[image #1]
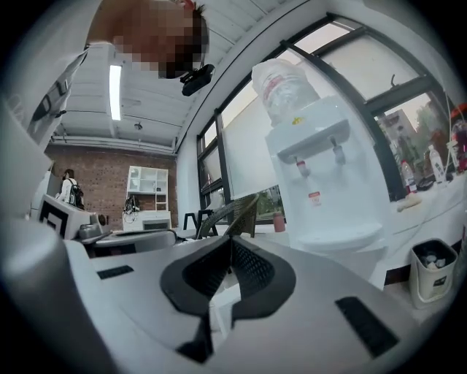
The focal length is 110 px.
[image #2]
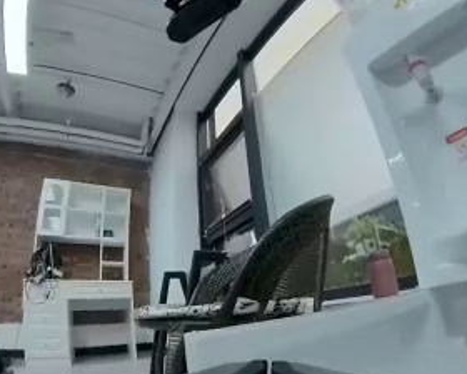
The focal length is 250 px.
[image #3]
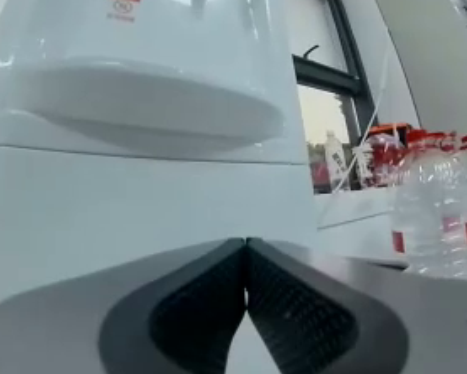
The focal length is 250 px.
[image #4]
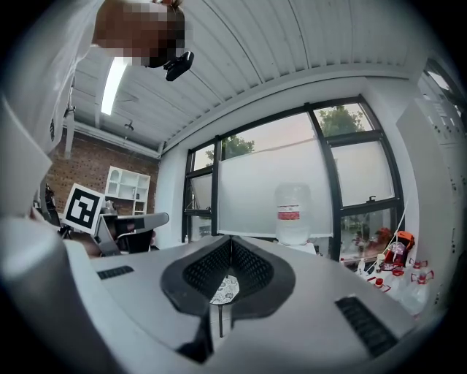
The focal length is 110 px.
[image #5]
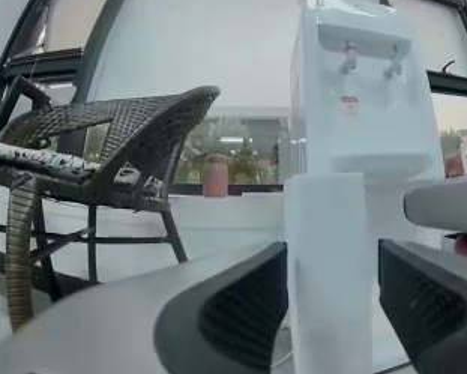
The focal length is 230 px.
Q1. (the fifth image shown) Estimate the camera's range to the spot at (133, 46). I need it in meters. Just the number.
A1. 1.19

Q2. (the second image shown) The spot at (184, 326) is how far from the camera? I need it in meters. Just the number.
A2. 0.37

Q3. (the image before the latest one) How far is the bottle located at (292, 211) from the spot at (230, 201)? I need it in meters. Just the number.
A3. 1.16

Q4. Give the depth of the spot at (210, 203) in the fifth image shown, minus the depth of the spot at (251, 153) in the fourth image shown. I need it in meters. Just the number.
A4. -0.96

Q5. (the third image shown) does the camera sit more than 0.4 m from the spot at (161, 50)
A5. no

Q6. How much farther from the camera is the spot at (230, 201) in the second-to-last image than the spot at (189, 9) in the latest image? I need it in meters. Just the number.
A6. 0.59

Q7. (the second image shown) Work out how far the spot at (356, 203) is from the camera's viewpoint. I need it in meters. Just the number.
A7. 1.08

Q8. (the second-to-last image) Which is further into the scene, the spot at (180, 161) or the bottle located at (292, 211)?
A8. spot at (180, 161)

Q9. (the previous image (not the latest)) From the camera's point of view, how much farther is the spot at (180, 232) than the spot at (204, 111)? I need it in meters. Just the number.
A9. 0.32

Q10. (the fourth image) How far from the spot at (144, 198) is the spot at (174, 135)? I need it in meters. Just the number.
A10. 1.74

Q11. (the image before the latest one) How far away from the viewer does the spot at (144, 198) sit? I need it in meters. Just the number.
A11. 2.27

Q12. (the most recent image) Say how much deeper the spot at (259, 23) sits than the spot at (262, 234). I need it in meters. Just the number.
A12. 0.37

